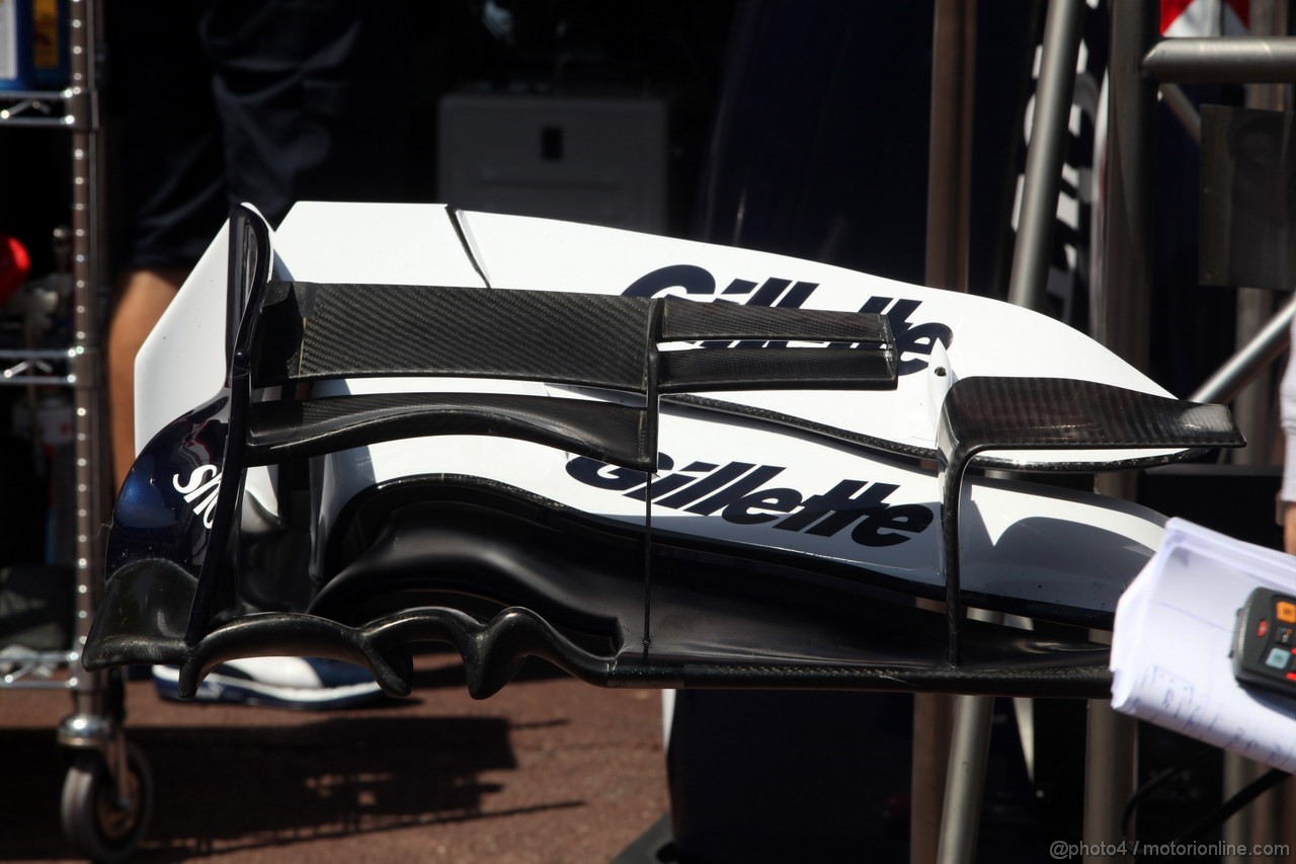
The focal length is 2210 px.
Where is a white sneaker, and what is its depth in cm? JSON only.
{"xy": [277, 683], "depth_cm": 241.3}
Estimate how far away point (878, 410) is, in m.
1.560
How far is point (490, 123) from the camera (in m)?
2.840
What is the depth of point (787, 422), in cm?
155.8
